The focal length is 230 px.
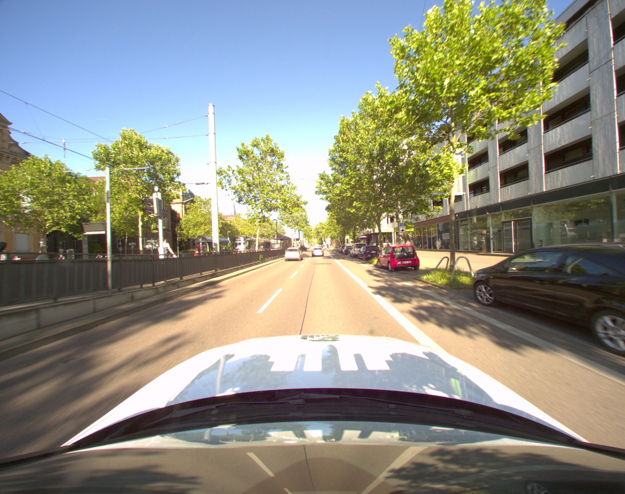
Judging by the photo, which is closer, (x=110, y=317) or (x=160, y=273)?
(x=110, y=317)

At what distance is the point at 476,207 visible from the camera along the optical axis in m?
20.3

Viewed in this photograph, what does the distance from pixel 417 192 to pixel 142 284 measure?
1454cm

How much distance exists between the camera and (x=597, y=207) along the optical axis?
583 inches

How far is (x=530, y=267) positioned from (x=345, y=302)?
399cm

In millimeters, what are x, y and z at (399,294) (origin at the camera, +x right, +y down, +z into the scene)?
(2513, 1455, 7103)

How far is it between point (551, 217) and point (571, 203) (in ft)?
4.94

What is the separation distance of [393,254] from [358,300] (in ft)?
24.1

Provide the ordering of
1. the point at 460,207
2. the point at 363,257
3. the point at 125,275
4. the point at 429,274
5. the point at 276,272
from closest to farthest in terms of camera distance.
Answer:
the point at 125,275 → the point at 429,274 → the point at 276,272 → the point at 363,257 → the point at 460,207

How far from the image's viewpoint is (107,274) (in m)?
5.61

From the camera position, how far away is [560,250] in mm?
3965

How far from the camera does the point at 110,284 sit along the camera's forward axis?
18.4ft

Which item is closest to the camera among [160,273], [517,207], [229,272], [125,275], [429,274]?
[125,275]

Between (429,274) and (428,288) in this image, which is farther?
(429,274)

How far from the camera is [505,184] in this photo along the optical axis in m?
19.8

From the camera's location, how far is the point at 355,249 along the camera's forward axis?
1111 inches

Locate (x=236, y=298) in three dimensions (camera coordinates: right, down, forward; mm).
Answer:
(-2375, 1540, 6932)

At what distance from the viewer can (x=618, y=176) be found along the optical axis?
10696 mm

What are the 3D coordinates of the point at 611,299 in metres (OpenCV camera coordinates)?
(3.99, 0.72, 3.17)

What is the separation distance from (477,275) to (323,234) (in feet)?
229

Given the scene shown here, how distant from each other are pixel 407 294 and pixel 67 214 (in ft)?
103

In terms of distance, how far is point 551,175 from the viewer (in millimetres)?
15851

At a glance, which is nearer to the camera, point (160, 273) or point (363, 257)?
point (160, 273)
